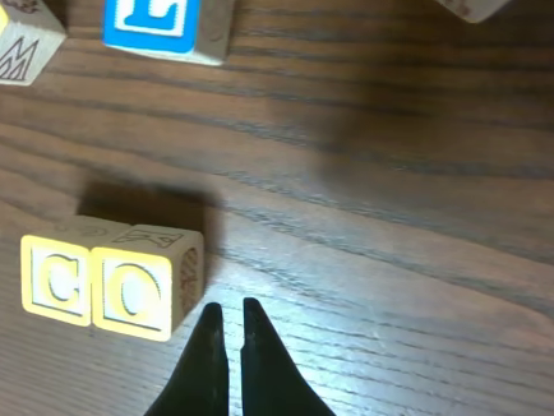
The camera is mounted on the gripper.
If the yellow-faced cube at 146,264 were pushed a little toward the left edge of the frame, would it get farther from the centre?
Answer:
yes
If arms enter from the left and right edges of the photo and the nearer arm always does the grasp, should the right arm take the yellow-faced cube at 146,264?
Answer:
no
